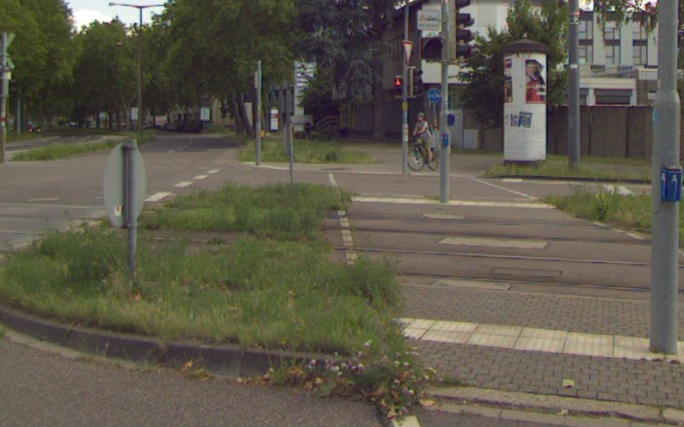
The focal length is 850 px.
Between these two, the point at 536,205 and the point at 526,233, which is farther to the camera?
the point at 536,205

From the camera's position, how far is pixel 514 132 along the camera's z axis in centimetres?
2867

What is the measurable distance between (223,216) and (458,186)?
22.7 feet

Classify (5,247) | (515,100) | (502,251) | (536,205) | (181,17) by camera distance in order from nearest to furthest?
(5,247)
(502,251)
(536,205)
(515,100)
(181,17)

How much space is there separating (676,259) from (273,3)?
40333 millimetres

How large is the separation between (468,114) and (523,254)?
129 feet

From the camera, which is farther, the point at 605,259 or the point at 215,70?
the point at 215,70

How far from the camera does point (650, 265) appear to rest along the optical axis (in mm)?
8322

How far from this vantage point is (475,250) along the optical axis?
9261 mm

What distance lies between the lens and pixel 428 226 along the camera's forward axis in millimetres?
11316

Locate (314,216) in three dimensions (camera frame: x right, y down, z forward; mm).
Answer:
(-348, 31, 11041)

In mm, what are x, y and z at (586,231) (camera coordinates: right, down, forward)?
(3110, 218, 10786)

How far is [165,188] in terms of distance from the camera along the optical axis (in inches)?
640

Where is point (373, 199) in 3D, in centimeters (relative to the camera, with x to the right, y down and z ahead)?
(55, -24, 1462)

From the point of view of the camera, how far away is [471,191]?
51.2 feet

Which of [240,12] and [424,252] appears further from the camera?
[240,12]

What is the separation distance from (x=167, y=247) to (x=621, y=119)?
33.2 m

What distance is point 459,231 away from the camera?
10676 millimetres

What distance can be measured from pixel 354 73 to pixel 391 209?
38.7 meters

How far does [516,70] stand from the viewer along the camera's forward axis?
93.3ft

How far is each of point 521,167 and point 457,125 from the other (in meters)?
25.3

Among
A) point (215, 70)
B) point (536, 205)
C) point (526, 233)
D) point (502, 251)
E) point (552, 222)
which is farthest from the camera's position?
point (215, 70)

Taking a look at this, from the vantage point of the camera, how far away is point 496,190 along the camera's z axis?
1613 centimetres
